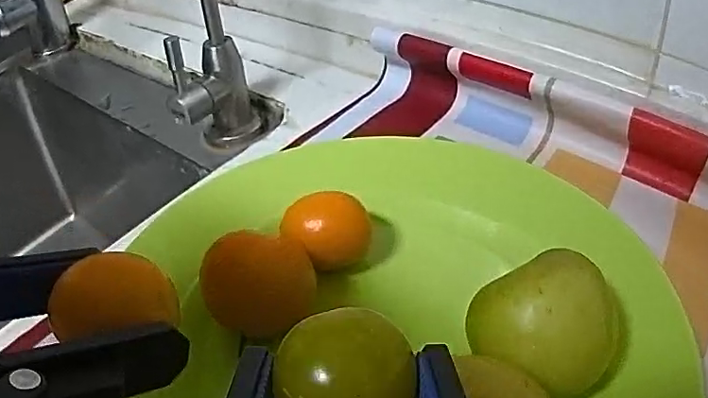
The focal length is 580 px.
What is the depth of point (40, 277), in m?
0.150
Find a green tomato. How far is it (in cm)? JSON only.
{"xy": [343, 372], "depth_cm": 10.6}
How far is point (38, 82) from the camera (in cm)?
46.9
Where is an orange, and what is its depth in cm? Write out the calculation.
Position in the image: (253, 279)
Endpoints: (199, 276), (314, 295)
Size in the image = √((314 - 199)² + (295 - 276)²) = 117 px
Physical size ≈ 4.0 cm
Distance from the camera = focal length × physical size / size in the image = 580 × 4.0 / 117 = 19.8 cm
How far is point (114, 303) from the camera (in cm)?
14.3
